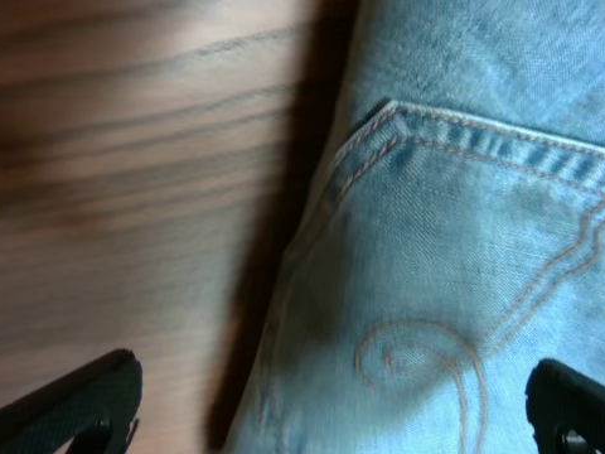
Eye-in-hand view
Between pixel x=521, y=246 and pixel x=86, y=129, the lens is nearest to pixel x=86, y=129.
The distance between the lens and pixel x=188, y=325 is 14.0 cm.
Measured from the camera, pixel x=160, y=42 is 10.2 cm away.
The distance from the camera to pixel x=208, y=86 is 11.0 cm.
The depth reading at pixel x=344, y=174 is 12.8 cm.
